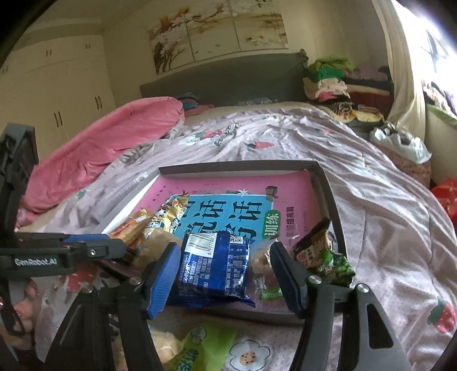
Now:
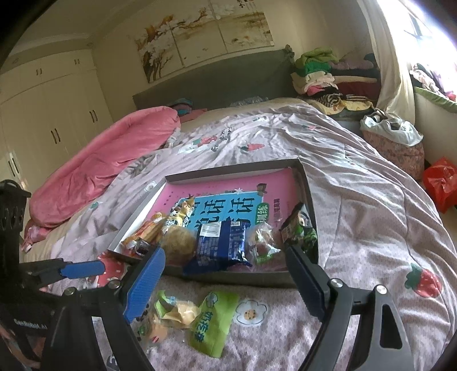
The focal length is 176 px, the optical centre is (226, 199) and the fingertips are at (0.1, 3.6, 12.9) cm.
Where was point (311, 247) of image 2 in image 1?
[346, 282]
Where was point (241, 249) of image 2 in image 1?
[242, 280]
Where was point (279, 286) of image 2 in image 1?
[290, 325]
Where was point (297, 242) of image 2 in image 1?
[324, 274]
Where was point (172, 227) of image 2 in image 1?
[157, 231]
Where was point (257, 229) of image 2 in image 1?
[266, 248]
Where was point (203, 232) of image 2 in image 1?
[190, 246]
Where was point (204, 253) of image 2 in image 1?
[189, 282]
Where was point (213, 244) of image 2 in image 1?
[203, 268]
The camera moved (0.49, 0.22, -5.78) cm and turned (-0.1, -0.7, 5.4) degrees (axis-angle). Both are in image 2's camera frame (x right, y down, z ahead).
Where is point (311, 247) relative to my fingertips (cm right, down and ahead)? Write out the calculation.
In image 1: (346, 282)
Lens distortion: too large to triangulate
Depth ≈ 14.4 cm
Right of the camera ≈ 7.8 cm
Down from the camera ≈ 4.4 cm
Offset = (right, down, depth) - fingertips = (7.8, 4.4, 14.4) - (0.1, 3.6, 12.9) = (7.7, 0.8, 1.5) cm
Would closing now pinch that exact spot? no
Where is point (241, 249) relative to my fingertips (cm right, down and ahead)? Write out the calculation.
In image 1: (242, 280)
Lens distortion: small
Without the rotation = (242, 280) rotated by (0.1, 0.7, -5.4) degrees = (252, 278)
Disparity in y = 278 - 249 = 29 px
Pixels from centre = 278 - 199 = 79 px
Depth = (focal length · move down - pixels from centre · move ahead) / disparity = (176 · 0.22 - 79 · (-5.78)) / 29 = (38.72 - (-456.62)) / 29 = 495.34 / 29 = 17.1 cm
Right of the camera ≈ 1.5 cm
Down from the camera ≈ 5.1 cm
Offset = (right, down, depth) - fingertips = (1.5, 5.1, 17.1) - (0.1, 3.6, 12.9) = (1.4, 1.5, 4.2) cm
Would closing now pinch that exact spot? no
